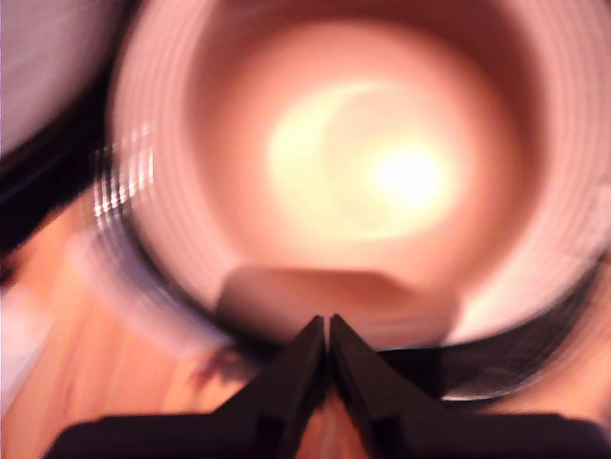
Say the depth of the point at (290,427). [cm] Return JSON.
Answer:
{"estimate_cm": 8.0}
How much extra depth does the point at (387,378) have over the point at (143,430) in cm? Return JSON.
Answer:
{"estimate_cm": 3.4}
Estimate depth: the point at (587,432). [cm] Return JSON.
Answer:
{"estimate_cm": 5.3}
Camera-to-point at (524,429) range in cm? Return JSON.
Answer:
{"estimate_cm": 5.4}
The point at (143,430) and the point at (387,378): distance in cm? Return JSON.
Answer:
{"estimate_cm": 5.2}
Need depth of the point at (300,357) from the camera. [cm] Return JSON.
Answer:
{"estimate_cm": 10.3}
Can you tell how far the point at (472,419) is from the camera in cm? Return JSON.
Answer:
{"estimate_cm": 5.6}
